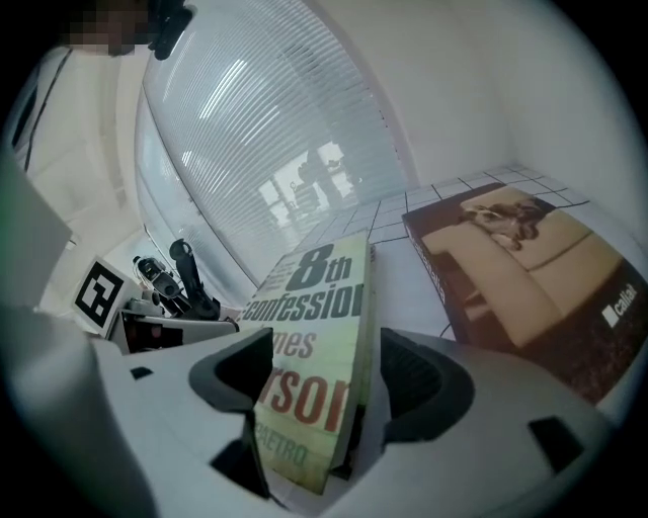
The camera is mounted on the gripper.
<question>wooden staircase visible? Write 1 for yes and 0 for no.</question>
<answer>0</answer>
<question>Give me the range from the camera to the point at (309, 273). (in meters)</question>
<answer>0.143</answer>
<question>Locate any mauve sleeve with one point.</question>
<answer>no mauve sleeve in this image</answer>
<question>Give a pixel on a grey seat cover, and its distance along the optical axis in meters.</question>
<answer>can't see any grey seat cover</answer>
